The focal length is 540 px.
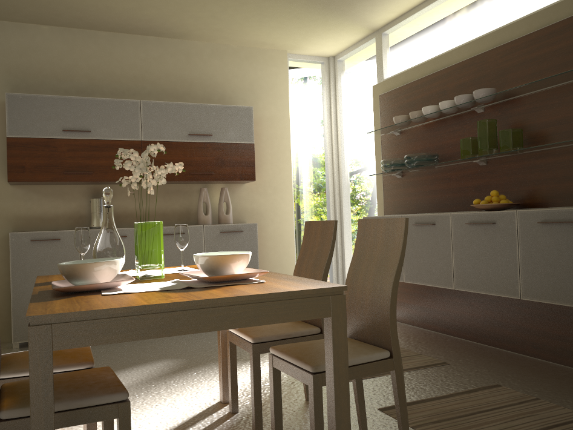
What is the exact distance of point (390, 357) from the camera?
223 centimetres

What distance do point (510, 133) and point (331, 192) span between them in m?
3.03

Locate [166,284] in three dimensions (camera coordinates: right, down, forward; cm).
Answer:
(-46, 27, 208)

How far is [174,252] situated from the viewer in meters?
5.27

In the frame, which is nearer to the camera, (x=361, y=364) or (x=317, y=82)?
(x=361, y=364)

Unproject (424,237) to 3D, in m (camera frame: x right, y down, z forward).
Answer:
(1.10, 0.18, 4.28)

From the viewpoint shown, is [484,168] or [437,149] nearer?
[484,168]

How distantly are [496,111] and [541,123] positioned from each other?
43cm

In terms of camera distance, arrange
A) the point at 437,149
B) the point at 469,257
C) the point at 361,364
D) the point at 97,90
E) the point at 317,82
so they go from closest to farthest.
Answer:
the point at 361,364, the point at 469,257, the point at 437,149, the point at 97,90, the point at 317,82

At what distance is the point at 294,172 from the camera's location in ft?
20.7

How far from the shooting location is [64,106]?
4.89 m

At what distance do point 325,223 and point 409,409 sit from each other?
1.08 m

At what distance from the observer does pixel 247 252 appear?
2.10 meters

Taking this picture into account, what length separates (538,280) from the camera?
329 centimetres

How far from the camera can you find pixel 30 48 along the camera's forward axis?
5.10 metres

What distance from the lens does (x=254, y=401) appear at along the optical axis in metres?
2.56

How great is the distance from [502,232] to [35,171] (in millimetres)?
3899

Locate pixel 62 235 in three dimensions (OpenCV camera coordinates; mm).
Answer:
(-2026, 183, 4861)

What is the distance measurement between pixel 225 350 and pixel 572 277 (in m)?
2.03

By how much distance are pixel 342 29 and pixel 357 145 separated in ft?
4.16

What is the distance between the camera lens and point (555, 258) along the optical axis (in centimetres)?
317

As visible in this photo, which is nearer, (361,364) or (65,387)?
(65,387)

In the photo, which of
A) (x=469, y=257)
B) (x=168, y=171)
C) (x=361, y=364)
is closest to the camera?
(x=361, y=364)
